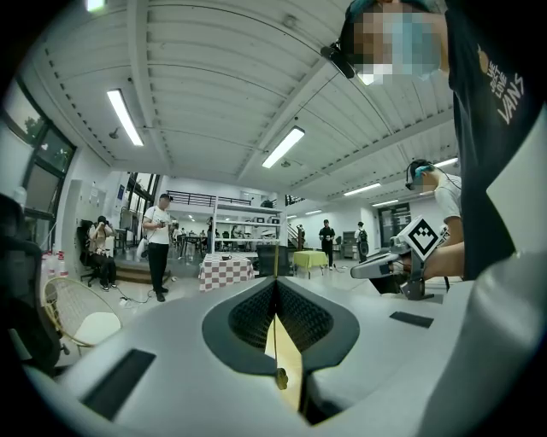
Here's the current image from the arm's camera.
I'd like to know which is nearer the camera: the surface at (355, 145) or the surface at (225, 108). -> the surface at (225, 108)
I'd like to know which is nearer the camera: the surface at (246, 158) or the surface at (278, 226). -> the surface at (246, 158)
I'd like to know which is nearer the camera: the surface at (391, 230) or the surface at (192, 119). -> the surface at (192, 119)
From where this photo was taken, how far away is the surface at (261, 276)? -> ~188 cm
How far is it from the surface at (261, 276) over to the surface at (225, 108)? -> ~266 cm
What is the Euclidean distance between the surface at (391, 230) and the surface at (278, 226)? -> ~506 cm
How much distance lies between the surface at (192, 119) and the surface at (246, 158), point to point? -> ~150 cm
